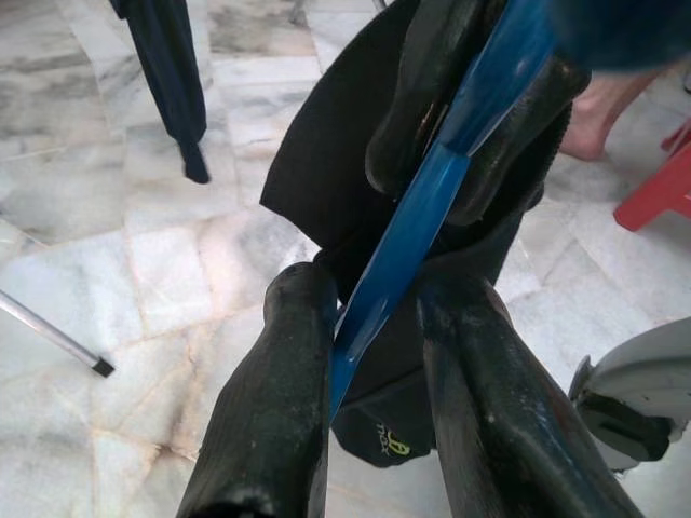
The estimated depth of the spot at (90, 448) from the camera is 75.1 centimetres.
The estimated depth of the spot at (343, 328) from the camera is 10.1 centimetres.
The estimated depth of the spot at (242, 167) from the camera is 104.9 centimetres.
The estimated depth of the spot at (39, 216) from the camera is 99.3 centimetres.
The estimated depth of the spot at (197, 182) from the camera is 103.0 centimetres.
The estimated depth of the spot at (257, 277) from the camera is 91.6 centimetres.
